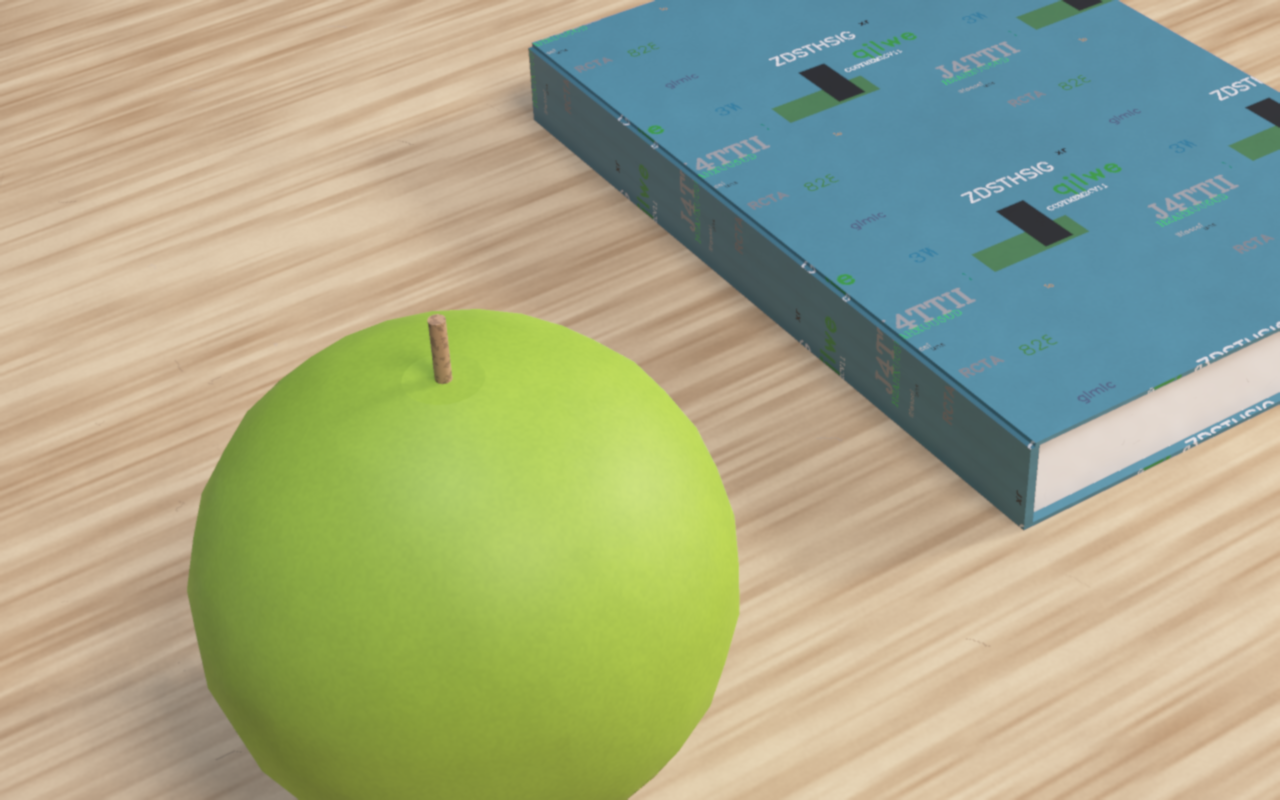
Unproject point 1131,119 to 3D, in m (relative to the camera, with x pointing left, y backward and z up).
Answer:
(-0.101, -0.464, 0.058)

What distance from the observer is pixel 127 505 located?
411 millimetres

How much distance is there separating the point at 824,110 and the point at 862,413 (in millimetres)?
80

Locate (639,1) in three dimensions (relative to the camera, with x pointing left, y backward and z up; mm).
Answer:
(0, -553, 98)

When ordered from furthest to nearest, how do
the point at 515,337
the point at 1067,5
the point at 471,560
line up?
1. the point at 1067,5
2. the point at 515,337
3. the point at 471,560

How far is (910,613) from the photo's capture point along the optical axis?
0.381 meters

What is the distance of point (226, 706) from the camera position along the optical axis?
32.0 cm

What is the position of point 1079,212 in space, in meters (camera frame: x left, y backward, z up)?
(-0.085, -0.438, 0.036)

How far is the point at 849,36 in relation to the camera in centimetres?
49.6

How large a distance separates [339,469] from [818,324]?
15.0 cm

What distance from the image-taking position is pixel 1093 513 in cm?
39.9

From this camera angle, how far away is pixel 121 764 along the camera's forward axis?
1.183 feet

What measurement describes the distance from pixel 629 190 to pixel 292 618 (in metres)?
0.199

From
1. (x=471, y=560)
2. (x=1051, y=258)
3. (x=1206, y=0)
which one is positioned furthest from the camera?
(x=1206, y=0)

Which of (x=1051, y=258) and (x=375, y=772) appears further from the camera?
(x=1051, y=258)

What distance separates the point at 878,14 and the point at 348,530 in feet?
0.806

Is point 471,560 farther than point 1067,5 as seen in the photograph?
No

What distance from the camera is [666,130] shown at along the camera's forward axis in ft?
1.535

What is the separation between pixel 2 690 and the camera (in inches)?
14.76

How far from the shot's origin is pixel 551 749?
0.305 meters

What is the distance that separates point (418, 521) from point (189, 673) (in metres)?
0.095

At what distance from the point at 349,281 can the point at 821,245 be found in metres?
0.100

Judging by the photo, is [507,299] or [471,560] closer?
[471,560]
